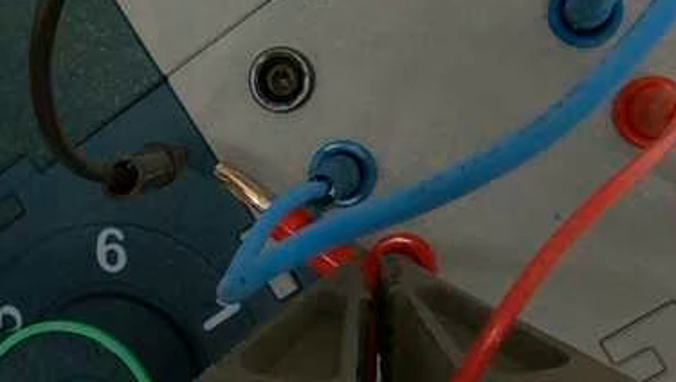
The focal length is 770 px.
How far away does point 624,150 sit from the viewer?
146 millimetres

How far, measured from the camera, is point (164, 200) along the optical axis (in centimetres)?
16.6

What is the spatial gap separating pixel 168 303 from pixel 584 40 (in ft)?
0.334

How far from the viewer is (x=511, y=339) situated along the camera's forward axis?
9.9cm

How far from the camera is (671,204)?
145 millimetres

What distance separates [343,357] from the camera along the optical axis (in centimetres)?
9.5

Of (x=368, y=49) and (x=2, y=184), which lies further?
(x=2, y=184)

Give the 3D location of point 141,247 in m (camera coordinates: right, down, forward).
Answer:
(-0.043, 0.012, 0.168)

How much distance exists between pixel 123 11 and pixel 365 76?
0.181 feet

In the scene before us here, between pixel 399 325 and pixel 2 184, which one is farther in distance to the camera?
pixel 2 184

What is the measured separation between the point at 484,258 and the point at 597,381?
0.222 ft

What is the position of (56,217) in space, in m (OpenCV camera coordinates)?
(-0.063, 0.006, 0.171)

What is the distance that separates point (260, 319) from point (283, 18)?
0.209ft

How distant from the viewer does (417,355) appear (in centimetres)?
10.7

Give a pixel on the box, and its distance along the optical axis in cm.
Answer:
(433, 80), 15.1 cm

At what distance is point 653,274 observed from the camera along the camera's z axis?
14.7 cm

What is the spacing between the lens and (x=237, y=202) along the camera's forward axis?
0.162m

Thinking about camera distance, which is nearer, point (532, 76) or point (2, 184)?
point (532, 76)
